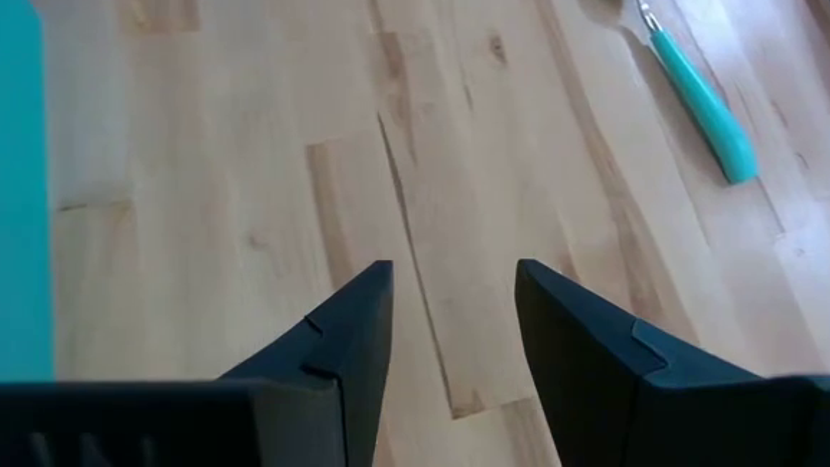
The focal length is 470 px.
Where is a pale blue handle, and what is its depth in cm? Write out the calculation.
Pixel: (731, 144)
Endpoints: (667, 33), (749, 178)
Span in the image = sqrt((749 - 667)**2 + (178 - 33)**2) = 167 px
Physical span ~ 10.5 cm
Depth = focal length * physical span / span in the image = 470 * 10.5 / 167 = 29.6 cm
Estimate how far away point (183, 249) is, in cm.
22.9
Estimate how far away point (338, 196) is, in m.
0.249
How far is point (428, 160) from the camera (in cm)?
26.3
